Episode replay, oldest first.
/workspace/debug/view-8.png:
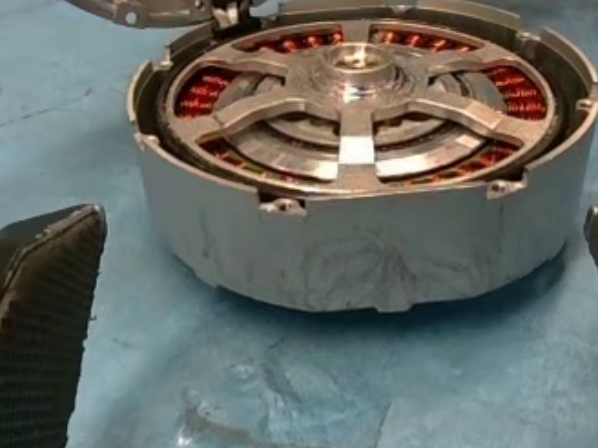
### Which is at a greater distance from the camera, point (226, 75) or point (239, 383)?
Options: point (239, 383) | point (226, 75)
point (226, 75)

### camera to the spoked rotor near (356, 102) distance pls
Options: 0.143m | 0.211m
0.143m

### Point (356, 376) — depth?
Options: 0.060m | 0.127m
0.127m

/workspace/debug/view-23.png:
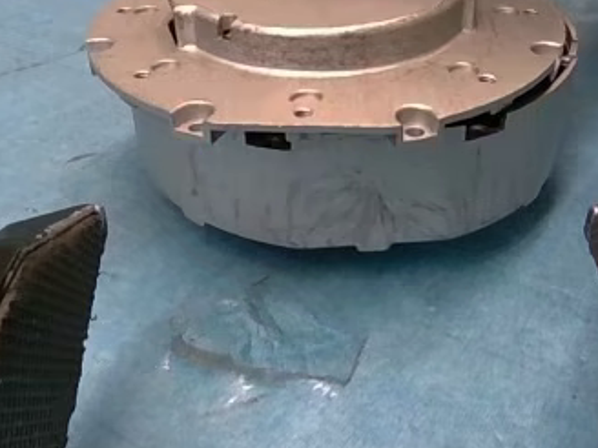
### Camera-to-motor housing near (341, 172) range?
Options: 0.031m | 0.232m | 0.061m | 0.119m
0.119m

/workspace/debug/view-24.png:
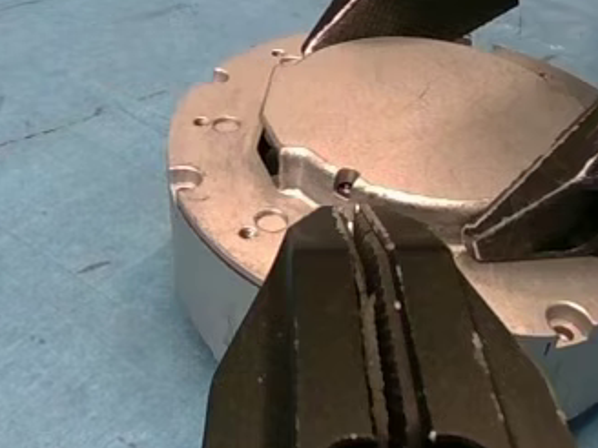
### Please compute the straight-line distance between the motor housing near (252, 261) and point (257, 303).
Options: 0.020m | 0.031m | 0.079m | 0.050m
0.031m

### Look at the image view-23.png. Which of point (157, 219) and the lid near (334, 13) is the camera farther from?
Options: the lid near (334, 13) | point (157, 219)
point (157, 219)

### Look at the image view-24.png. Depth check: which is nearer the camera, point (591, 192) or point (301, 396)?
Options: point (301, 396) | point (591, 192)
point (301, 396)

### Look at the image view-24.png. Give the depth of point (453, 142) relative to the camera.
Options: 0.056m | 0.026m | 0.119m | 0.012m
0.119m

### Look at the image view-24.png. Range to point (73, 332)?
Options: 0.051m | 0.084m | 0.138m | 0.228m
0.138m

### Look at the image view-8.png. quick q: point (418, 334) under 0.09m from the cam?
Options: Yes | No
No

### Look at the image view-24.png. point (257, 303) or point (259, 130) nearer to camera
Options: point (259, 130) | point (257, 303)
point (257, 303)

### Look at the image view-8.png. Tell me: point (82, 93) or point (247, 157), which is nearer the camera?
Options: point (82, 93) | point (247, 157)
point (247, 157)

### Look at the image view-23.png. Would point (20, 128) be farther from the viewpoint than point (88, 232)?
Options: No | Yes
Yes

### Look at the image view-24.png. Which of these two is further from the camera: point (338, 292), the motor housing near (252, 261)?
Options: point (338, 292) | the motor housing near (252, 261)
the motor housing near (252, 261)

